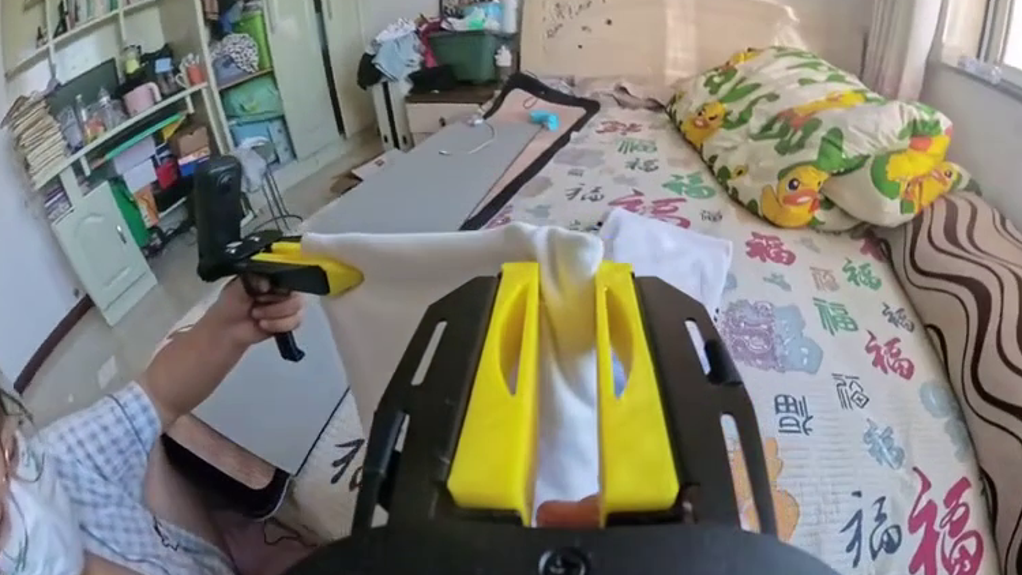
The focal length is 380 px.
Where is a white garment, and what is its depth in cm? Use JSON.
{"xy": [699, 265], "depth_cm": 74.7}
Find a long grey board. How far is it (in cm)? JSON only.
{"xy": [427, 188], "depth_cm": 111.9}
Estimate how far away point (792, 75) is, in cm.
111.6
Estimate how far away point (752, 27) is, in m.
1.768
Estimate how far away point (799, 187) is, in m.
0.852
